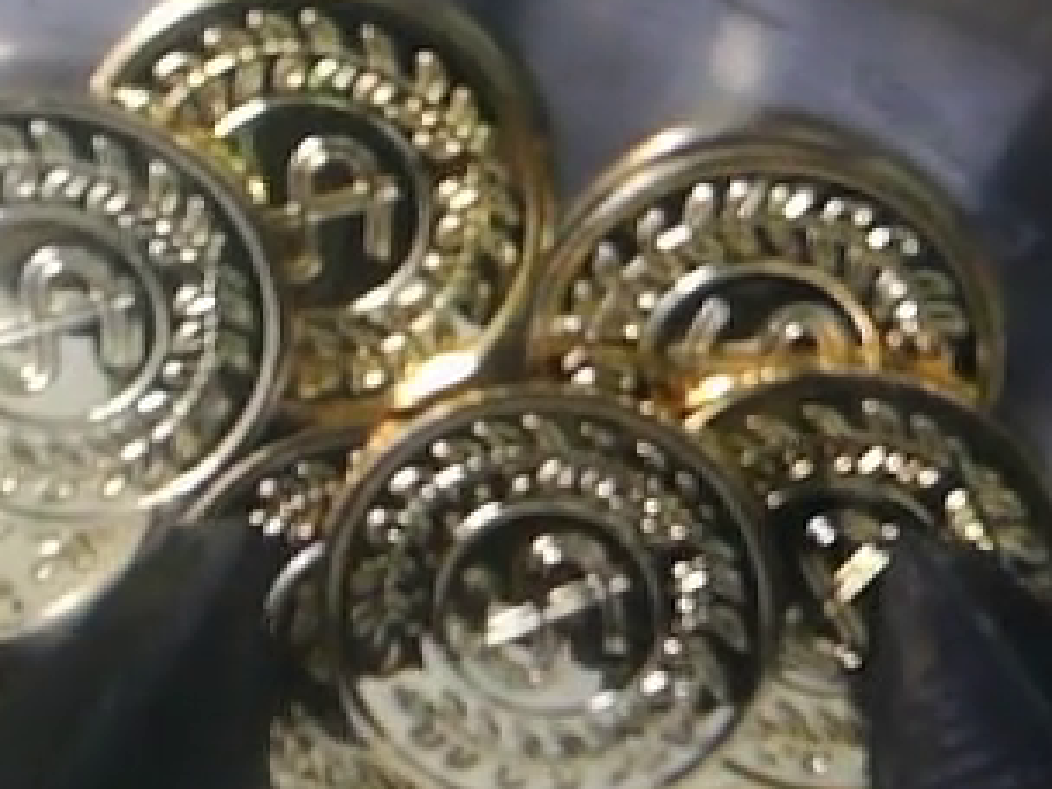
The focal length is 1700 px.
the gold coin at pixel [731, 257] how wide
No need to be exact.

approximately 0.02 metres

